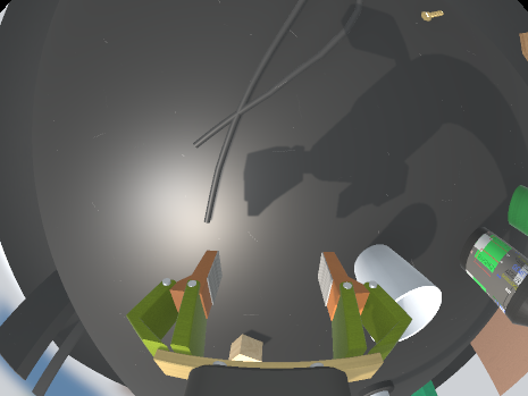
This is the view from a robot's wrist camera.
**How far is the cup at (400,285) from where the fingertips are? Use a full sentence.**
The cup at (400,285) sits 9.5 cm from the gripper's fingertips.

**does the gripper need to shift right to line up with the spot at pixel (85,274)**
No

**Determine the lateral and vertical displacement of the end effector required to align it with the cube at (246,350) in the tool frame. Use a full sentence.**
Lining up the fingers on the cube at (246,350) means moving them 2.6 cm to the left and 15.6 cm down.

**How far in front of the tool tip does the cube at (246,350) sit along the tool axis, ignoring sideways offset? Use a full sentence.**
Looking down the gripper's axis, the fingertips are behind the cube at (246,350) by 2.8 cm.

